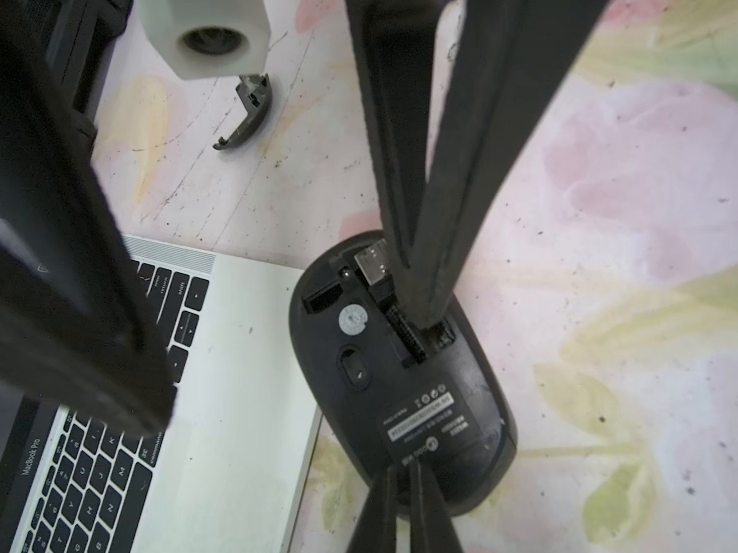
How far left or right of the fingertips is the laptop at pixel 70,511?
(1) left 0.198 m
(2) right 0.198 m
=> (1) left 0.198 m
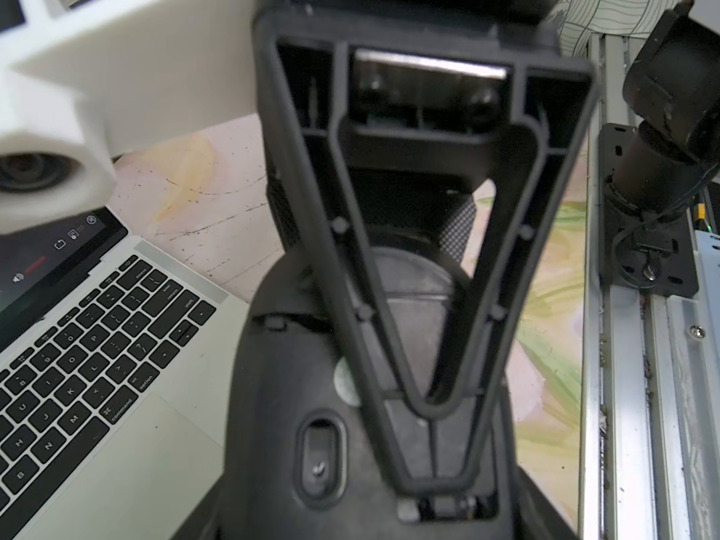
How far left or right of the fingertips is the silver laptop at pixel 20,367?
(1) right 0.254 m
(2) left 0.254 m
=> (2) left 0.254 m
